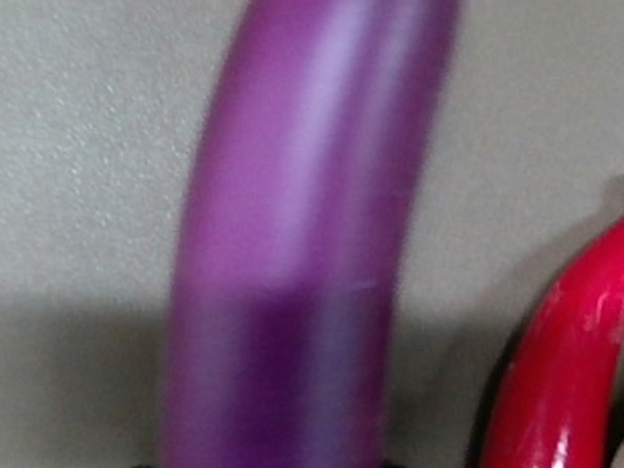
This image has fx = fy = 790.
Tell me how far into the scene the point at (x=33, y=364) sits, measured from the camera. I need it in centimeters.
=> It's 15 centimeters away.
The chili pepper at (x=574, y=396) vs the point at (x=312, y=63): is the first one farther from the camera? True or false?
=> True.
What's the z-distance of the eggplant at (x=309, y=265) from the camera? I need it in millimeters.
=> Depth: 119 millimeters.
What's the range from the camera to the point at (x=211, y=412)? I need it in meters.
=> Roughly 0.12 meters from the viewpoint.
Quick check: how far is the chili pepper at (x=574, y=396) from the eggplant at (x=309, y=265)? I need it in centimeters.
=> ~7 centimeters
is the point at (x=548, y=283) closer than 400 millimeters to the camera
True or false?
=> True.
